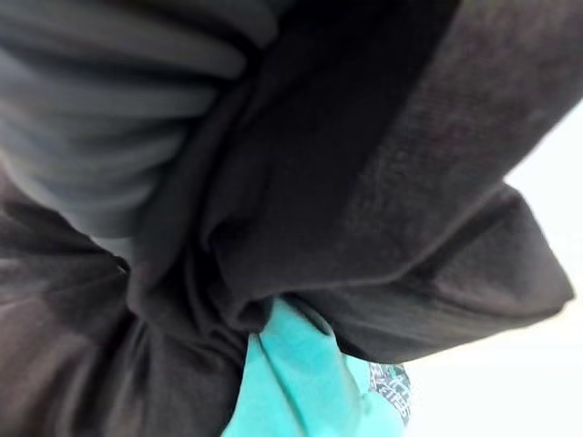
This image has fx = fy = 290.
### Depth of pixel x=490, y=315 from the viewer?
3.9 inches

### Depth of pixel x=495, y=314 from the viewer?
3.9 inches

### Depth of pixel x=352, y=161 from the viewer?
2.6 inches

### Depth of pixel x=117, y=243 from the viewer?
3.5 inches

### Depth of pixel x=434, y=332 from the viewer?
4.1 inches

